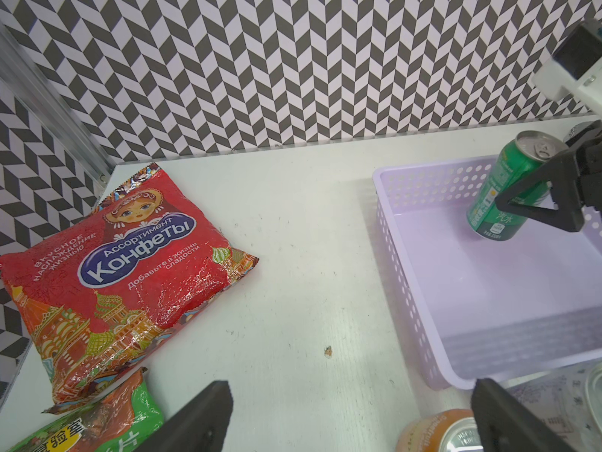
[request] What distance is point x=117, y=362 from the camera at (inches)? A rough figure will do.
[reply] ~11 inches
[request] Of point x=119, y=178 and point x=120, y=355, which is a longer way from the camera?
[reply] point x=119, y=178
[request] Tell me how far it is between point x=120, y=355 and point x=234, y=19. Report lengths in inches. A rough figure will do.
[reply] ~17 inches
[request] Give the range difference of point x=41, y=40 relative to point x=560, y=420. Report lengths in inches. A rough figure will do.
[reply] ~12 inches
